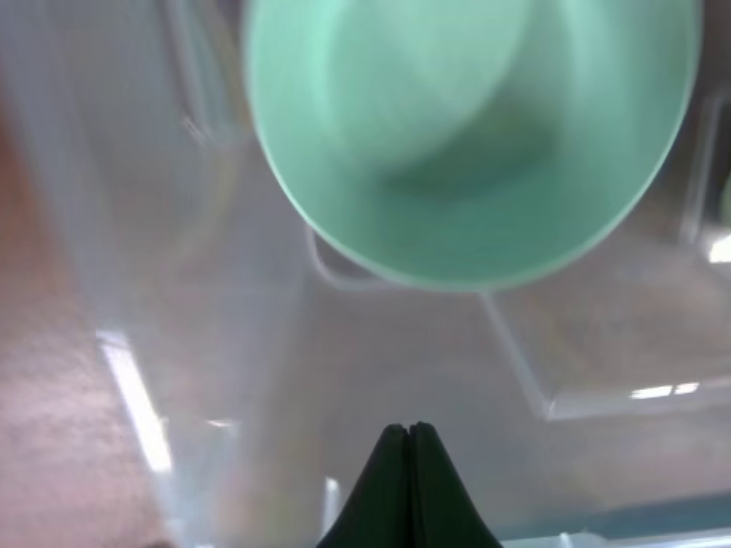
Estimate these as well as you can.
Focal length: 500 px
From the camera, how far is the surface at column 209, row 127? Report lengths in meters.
About 0.210 meters.
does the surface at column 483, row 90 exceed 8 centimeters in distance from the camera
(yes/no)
Yes.
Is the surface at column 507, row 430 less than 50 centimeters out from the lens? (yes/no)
Yes.
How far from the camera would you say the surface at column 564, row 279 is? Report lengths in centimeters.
About 23.2 centimeters.
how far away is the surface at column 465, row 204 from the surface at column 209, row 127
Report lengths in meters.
About 0.110 meters.
